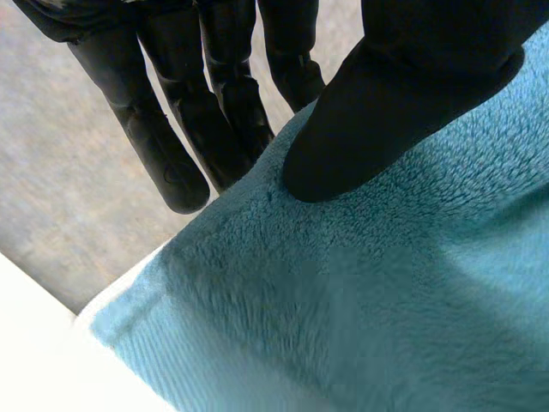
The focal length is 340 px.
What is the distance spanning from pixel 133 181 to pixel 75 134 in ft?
0.401

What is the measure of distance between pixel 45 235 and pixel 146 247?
0.172 metres

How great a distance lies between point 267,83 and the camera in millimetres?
659

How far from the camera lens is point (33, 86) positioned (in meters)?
0.541

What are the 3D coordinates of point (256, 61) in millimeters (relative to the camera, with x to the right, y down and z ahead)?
(-35, -283, 644)

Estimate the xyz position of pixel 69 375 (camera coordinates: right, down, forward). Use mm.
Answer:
(-276, 223, 446)

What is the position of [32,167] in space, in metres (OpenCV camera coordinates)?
(-0.412, -0.070, 0.566)

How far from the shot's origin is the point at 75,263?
62.2cm

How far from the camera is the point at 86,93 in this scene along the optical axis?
0.567m

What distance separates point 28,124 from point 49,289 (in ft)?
0.963

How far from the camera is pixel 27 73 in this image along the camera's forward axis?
21.05 inches

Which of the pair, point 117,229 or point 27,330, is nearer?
point 27,330

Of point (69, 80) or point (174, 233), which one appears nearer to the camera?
point (69, 80)

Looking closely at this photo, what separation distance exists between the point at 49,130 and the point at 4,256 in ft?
0.759

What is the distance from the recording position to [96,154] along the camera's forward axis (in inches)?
23.34

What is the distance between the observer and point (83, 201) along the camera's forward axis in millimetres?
603

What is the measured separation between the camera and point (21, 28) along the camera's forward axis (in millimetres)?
520

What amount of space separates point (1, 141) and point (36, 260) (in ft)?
0.690

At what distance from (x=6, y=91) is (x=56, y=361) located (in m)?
0.430

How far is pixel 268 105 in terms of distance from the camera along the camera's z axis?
2.198 ft
